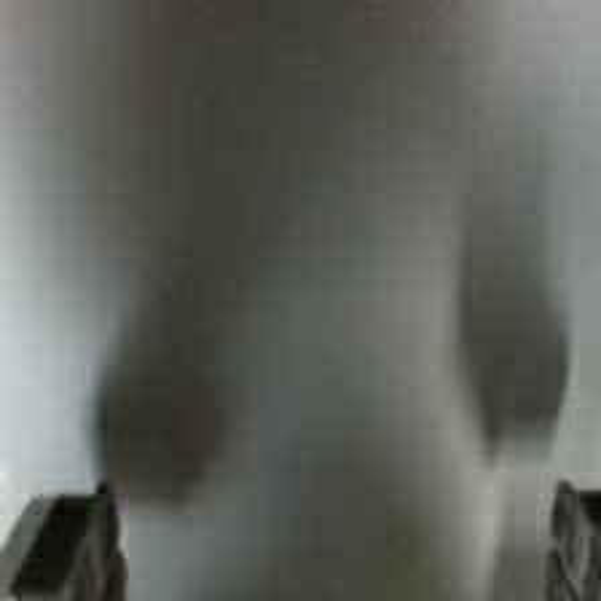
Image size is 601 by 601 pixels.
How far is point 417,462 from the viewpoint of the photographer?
90 millimetres

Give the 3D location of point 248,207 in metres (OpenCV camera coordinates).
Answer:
(-0.010, -0.009, 0.075)

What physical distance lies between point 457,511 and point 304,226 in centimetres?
5.1

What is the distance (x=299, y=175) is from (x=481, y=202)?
3.3 centimetres

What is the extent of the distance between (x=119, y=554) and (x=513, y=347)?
8.4cm

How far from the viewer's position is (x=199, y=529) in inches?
3.62

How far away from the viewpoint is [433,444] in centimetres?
8.9

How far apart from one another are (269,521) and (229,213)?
0.133 ft

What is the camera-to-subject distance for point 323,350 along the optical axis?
8.2 cm

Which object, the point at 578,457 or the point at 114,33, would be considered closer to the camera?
the point at 114,33

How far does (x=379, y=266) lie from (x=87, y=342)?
5.5 cm

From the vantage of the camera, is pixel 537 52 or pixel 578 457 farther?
pixel 578 457

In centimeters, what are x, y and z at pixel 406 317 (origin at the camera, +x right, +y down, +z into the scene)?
(2.0, 0.2, 8.1)

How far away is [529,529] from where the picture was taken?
0.315ft

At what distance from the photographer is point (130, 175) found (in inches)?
2.84

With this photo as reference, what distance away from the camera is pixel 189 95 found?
2.73 inches

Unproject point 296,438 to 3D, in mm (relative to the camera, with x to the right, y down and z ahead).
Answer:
(-2, 17, 87)

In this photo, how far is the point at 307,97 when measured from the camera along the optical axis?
70 mm

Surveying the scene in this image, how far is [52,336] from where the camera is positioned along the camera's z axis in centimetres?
7.9

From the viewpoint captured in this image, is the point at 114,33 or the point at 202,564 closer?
the point at 114,33

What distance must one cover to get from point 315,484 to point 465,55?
0.06 metres
